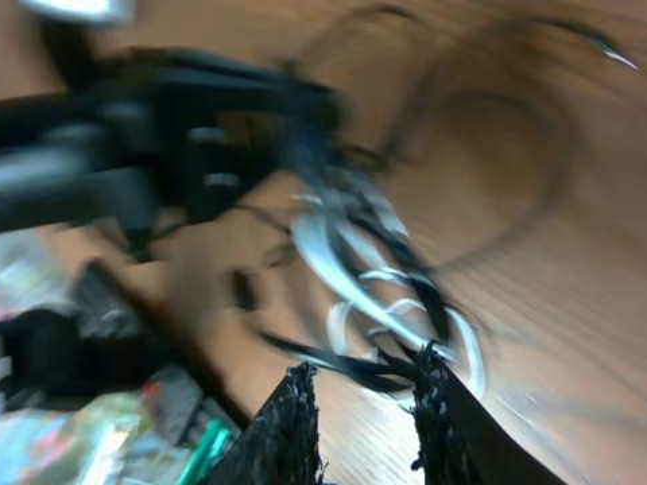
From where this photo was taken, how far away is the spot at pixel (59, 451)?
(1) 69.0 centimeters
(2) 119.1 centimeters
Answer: 2
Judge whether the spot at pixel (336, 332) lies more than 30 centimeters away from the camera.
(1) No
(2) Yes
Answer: 2
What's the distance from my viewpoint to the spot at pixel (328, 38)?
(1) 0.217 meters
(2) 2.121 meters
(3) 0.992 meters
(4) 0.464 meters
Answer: 4
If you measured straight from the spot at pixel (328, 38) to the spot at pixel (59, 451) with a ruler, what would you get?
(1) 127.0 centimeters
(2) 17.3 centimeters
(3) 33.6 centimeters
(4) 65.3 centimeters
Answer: 1
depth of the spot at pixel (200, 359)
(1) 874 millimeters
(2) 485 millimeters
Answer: 2
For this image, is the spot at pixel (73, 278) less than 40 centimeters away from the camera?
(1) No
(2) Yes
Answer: 1
